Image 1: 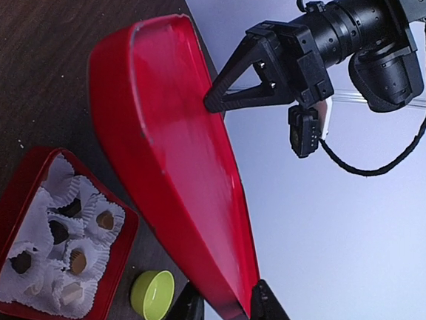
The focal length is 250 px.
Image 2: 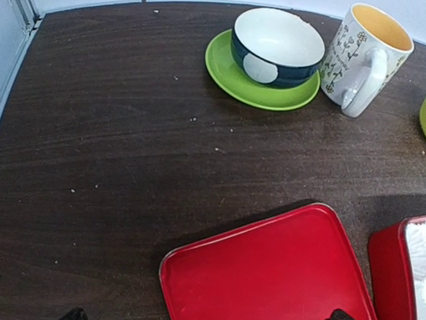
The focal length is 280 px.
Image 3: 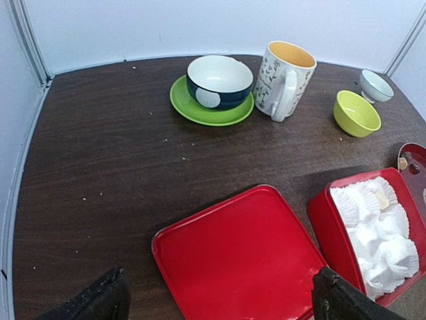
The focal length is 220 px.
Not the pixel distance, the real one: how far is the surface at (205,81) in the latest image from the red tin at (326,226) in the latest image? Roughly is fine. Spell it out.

Thirty-one centimetres.

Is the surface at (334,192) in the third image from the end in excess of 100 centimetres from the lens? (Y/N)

N.

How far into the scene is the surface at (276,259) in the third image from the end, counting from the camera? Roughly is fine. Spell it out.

Sixty-six centimetres.

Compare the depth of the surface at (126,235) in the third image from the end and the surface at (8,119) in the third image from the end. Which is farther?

The surface at (126,235) in the third image from the end.

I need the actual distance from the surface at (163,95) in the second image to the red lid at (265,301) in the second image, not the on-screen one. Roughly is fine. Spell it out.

Twenty-five centimetres.

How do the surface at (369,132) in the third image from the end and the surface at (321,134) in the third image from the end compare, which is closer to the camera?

The surface at (321,134) in the third image from the end.

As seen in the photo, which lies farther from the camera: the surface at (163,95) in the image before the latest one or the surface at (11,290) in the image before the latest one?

The surface at (163,95) in the image before the latest one.

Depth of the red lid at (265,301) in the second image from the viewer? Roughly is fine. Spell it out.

Twenty-three centimetres.

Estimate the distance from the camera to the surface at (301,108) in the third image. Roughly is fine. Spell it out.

Forty-three centimetres.

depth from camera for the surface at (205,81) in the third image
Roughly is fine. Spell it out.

Thirty-eight centimetres.

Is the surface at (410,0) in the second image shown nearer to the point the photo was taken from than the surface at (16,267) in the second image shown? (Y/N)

N.

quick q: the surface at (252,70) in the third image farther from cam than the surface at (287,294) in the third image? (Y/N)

Y.

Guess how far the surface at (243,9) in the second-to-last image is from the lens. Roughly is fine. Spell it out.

Forty-three centimetres.

